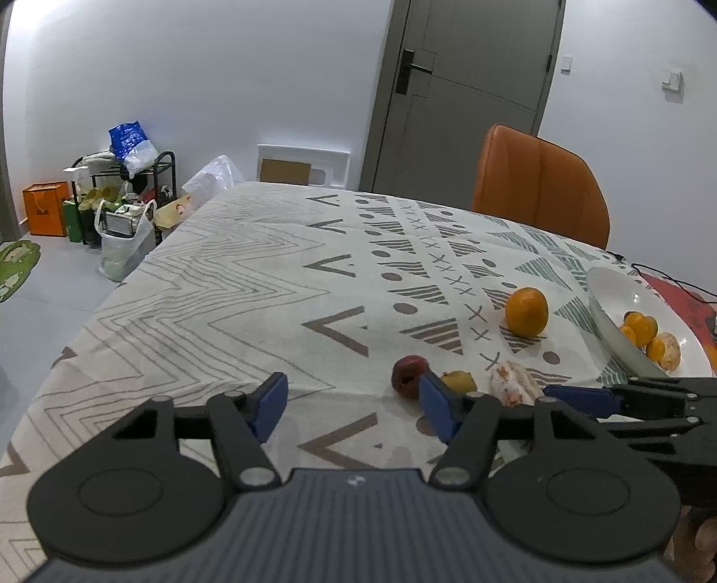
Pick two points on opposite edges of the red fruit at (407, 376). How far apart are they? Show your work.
Physical span ≈ 2.5 cm
Opposite edges: (400, 395), (417, 355)
Span in the image = √((417 − 400)² + (395 − 355)²) = 43 px
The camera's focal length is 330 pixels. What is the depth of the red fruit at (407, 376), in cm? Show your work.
Depth = focal length × physical span / span in the image = 330 × 2.5 / 43 = 19.2 cm
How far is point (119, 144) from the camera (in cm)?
117.3
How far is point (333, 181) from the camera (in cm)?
158.0
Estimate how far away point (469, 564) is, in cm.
3.6
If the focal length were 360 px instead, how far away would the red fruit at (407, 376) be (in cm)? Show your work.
Depth = focal length × physical span / span in the image = 360 × 2.5 / 43 = 20.9 cm
